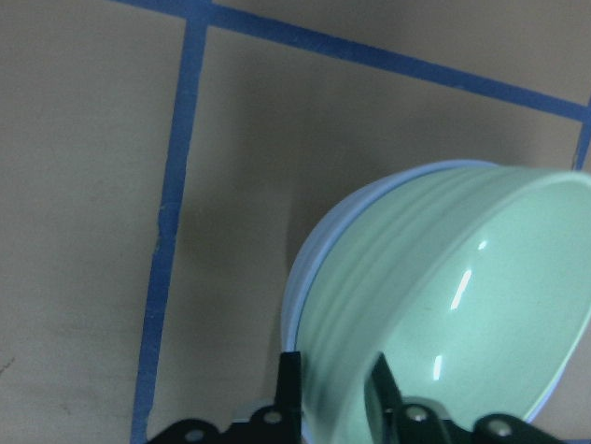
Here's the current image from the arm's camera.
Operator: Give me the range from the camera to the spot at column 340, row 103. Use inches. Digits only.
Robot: 9.3
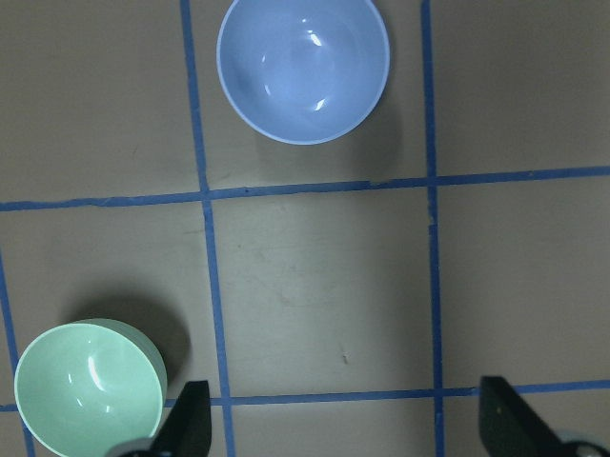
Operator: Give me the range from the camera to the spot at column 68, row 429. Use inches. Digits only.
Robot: 18.6
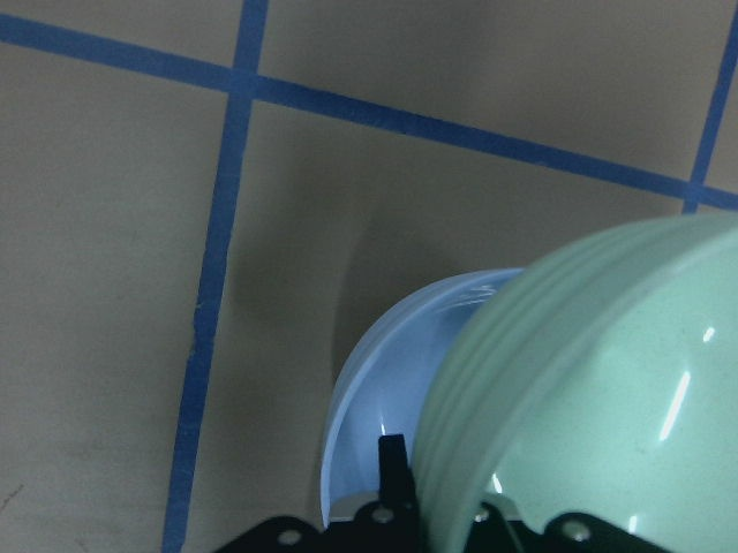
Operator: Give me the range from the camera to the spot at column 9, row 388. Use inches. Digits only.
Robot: 9.1
